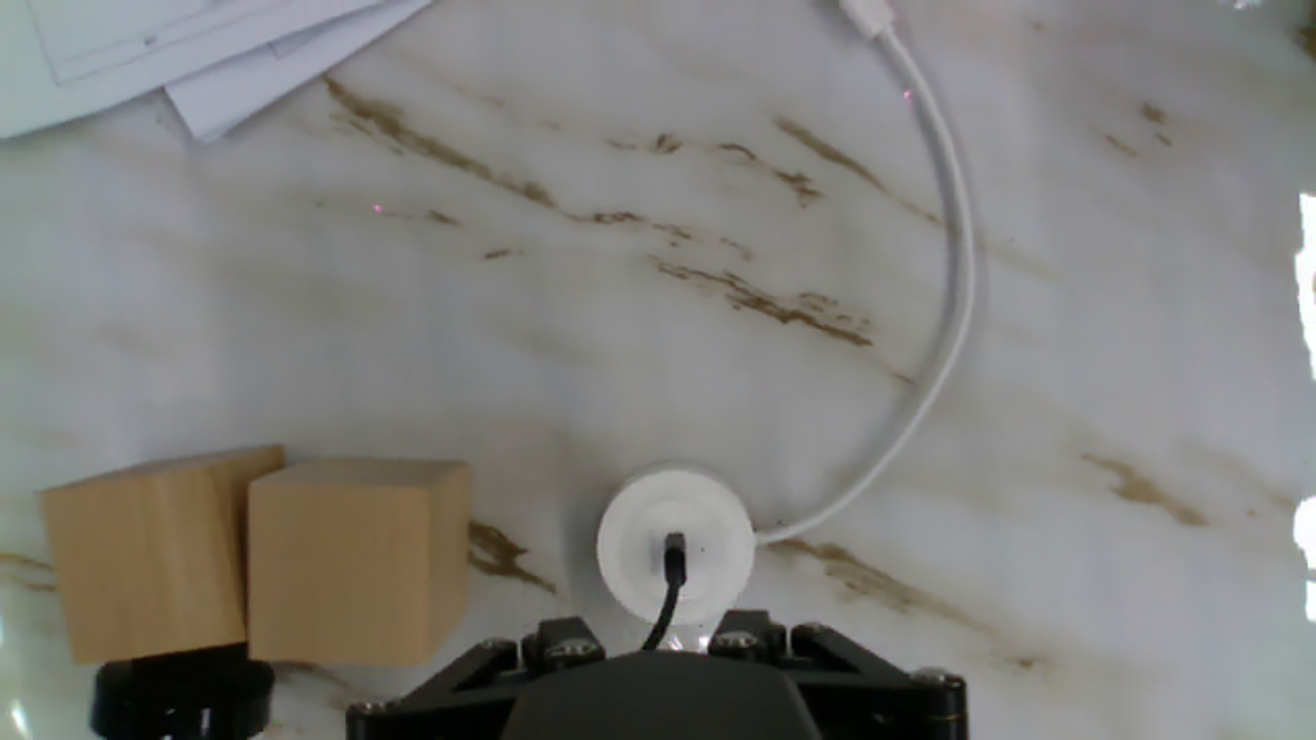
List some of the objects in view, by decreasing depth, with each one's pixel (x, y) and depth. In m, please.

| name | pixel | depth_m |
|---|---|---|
| white paper sheet | [212, 101] | 0.331 |
| white round device | [659, 502] | 0.328 |
| black round object | [216, 693] | 0.312 |
| wooden block | [149, 558] | 0.294 |
| wooden block | [354, 562] | 0.292 |

